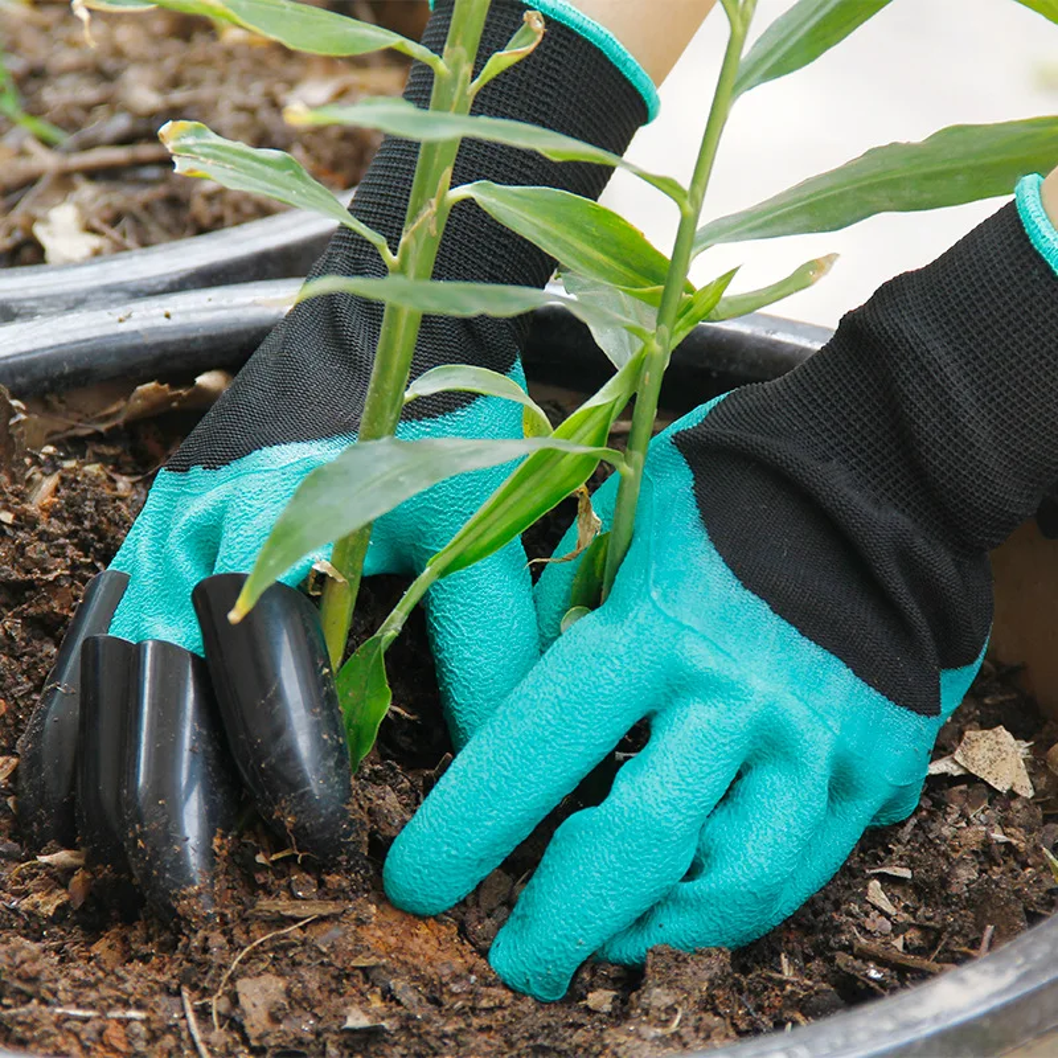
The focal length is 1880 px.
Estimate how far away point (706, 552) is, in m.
0.51
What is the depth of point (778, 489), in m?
0.52
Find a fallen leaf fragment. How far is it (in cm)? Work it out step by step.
Pixel: (996, 759)
Edges: (963, 735), (1034, 791)
Size in pixels = sqrt((1034 - 963)^2 + (791 - 735)^2) = 90 px
True size: about 2.7 cm
Distance from the camera = focal length * true size / size in pixels = 1880 * 2.7 / 90 = 56.4 cm
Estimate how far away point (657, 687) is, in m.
0.50
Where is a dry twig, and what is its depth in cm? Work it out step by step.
Pixel: (898, 958)
Edges: (853, 946), (952, 968)
Size in pixels = sqrt((952 - 853)^2 + (968 - 946)^2) = 101 px
True size: about 2.7 cm
Distance from the camera = focal length * true size / size in pixels = 1880 * 2.7 / 101 = 50.3 cm
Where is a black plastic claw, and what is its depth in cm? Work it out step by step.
Pixel: (282, 712)
Edges: (234, 574), (329, 860)
Size in pixels = sqrt((329 - 234)^2 + (860 - 574)^2) = 301 px
True size: about 7.6 cm
Distance from the camera = focal length * true size / size in pixels = 1880 * 7.6 / 301 = 47.5 cm
